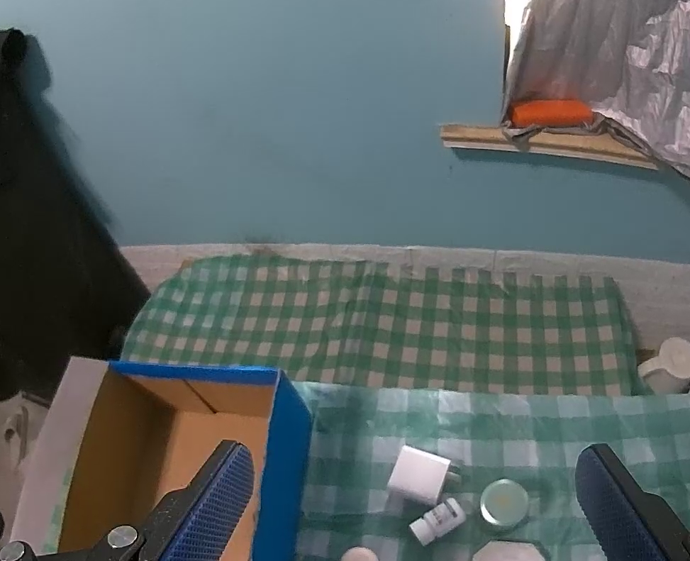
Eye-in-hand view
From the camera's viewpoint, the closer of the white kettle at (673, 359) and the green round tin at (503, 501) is the green round tin.
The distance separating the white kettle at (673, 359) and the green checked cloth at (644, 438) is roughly 66 centimetres.
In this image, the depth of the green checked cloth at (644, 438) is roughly 36 centimetres.
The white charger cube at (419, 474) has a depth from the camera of 38 centimetres.
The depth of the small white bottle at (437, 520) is 34 centimetres.
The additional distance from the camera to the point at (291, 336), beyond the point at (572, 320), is 14 centimetres.
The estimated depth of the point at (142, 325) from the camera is 106 centimetres.
